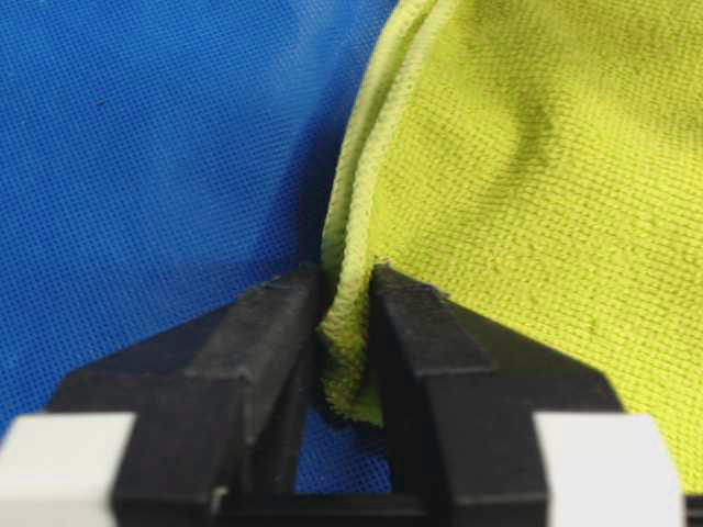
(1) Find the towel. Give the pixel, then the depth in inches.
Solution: [527, 187], 6 inches
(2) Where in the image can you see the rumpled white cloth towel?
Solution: I don't see a rumpled white cloth towel.
